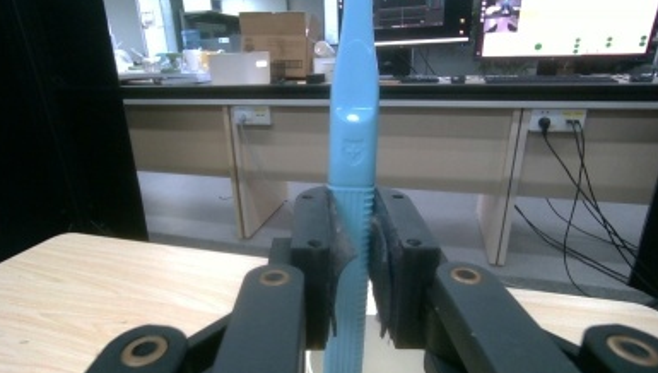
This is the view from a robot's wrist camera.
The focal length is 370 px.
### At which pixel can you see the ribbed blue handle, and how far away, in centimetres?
(351, 185), 10 cm

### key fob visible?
No.

